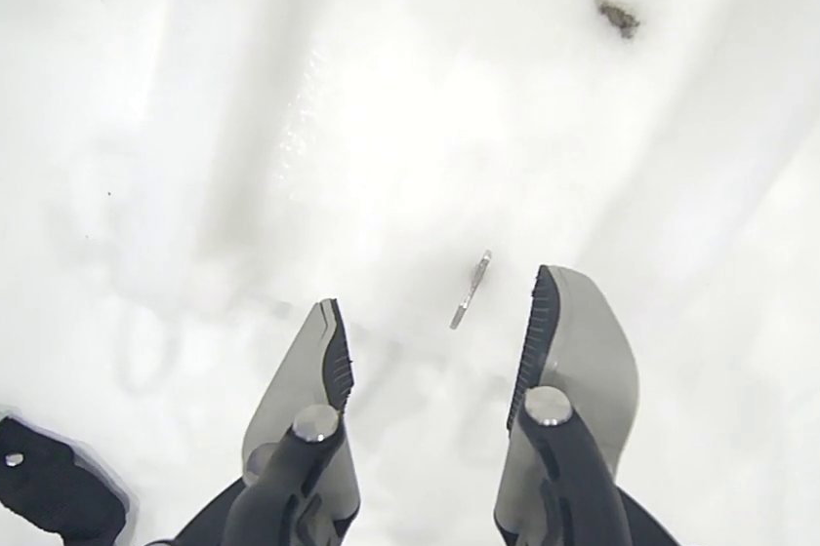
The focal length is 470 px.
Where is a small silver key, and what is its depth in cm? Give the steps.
Location: (473, 286)
Edge pixels: (451, 329), (489, 251)
Span in pixels = √((489 − 451)² + (329 − 251)²) = 87 px
Actual span ≈ 3.4 cm
Distance from the camera = focal length × actual span / span in pixels = 470 × 3.4 / 87 = 18.4 cm
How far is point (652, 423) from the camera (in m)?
0.231
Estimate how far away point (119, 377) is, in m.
0.207
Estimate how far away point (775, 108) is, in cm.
15.5
